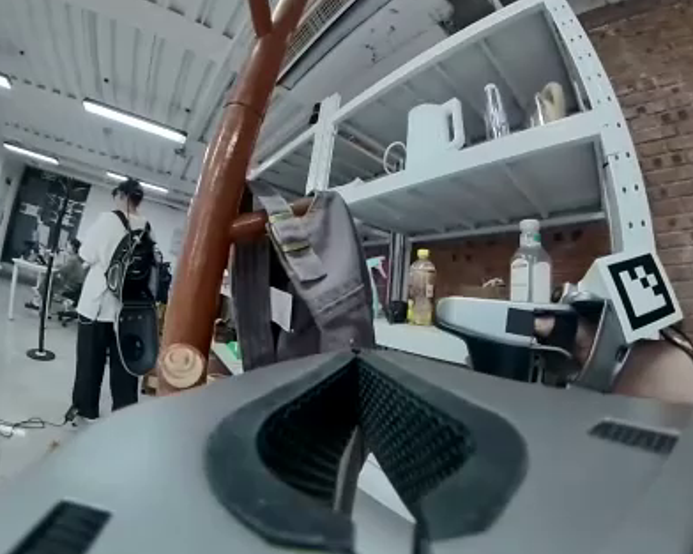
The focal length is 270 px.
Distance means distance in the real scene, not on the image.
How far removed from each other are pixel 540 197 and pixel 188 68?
290.0 centimetres

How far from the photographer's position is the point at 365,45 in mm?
1230

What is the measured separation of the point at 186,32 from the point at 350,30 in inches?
51.22

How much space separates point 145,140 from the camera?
10.184ft

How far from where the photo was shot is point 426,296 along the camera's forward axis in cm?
68.7

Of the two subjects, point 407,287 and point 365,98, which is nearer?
point 365,98

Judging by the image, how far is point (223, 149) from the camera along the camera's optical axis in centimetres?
15.8

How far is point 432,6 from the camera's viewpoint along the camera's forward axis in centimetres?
89.4

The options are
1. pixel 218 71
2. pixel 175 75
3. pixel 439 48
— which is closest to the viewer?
pixel 439 48

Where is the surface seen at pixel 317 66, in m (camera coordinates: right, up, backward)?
(-0.210, 1.414, -1.451)

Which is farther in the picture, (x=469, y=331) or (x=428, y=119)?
(x=428, y=119)

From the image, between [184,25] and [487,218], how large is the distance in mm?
2436

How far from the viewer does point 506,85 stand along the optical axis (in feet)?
2.29

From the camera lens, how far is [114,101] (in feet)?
7.23

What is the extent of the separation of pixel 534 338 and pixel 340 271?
0.497 feet

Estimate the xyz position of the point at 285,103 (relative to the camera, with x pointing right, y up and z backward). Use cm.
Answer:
(-63.8, 173.1, -229.7)

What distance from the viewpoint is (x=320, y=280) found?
165 mm

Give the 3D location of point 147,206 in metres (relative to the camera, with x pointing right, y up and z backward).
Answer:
(-4.248, 1.331, -4.790)

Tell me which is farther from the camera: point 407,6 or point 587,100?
point 407,6

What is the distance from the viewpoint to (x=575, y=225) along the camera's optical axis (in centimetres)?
82.6

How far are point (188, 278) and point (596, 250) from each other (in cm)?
118.9

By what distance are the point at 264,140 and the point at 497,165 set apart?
3.30 m

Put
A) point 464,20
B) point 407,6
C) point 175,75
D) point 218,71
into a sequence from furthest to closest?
1. point 175,75
2. point 218,71
3. point 464,20
4. point 407,6
